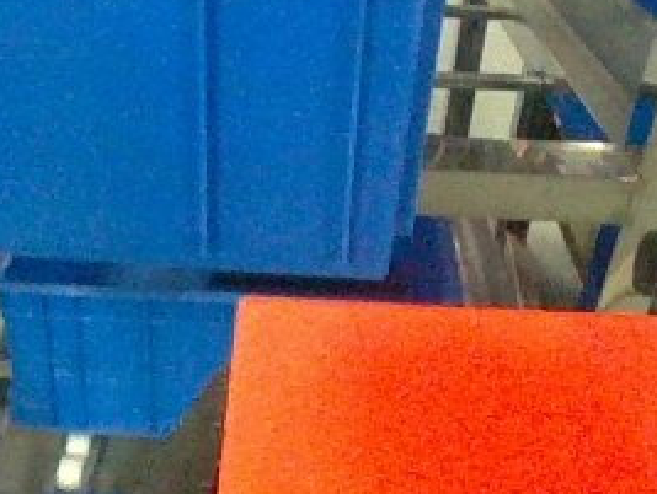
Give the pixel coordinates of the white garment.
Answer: The camera can't see the white garment from here.
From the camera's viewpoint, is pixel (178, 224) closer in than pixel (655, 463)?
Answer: no
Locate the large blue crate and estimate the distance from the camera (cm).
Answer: (52, 6), 40 cm
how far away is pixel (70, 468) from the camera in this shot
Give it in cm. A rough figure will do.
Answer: approximately 95 cm
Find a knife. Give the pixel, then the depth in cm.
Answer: The camera can't see the knife from here.
